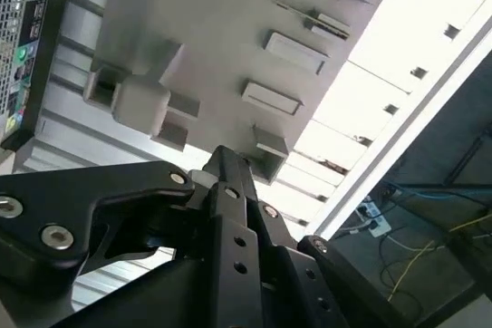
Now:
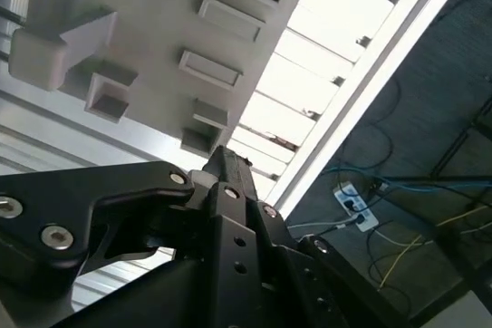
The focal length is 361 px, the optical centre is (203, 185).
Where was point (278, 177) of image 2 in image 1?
[326, 198]
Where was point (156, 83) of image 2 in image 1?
[216, 111]
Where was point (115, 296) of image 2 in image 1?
on the gripper
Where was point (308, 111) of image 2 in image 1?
[359, 137]
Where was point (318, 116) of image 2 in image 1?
[369, 142]
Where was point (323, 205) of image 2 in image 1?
hidden
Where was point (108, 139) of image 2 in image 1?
hidden
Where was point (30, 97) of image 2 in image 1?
[90, 123]
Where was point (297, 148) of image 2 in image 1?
[347, 171]
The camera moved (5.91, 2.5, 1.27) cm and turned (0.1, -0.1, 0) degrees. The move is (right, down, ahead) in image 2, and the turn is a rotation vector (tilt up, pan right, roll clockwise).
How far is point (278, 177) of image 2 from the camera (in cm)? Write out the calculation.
Same point in image 1: (326, 198)
Lens distortion: small
Without the rotation = (326, 198) rotated by (-0.1, 0.1, 0) degrees = (327, 199)
Shift in x = 327 - 278 = 49 px
Pixels from centre = 327 - 203 = 124 px
Depth = (focal length * move right - pixels from centre * move ahead) / shift = (361 * 5.91 - 124 * 1.27) / 49 = (2133.51 - 157.48) / 49 = 1976.03 / 49 = 40.3 cm
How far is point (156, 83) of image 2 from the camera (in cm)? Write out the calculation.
Same point in image 1: (216, 111)
Lens distortion: small
Without the rotation = (216, 111) rotated by (-0.1, 0.1, 0) degrees = (217, 112)
Shift in x = 217 - 156 = 61 px
Pixels from centre = 217 - 203 = 14 px
Depth = (focal length * move right - pixels from centre * move ahead) / shift = (361 * 5.91 - 14 * 1.27) / 61 = (2133.51 - 17.78) / 61 = 2115.73 / 61 = 34.7 cm
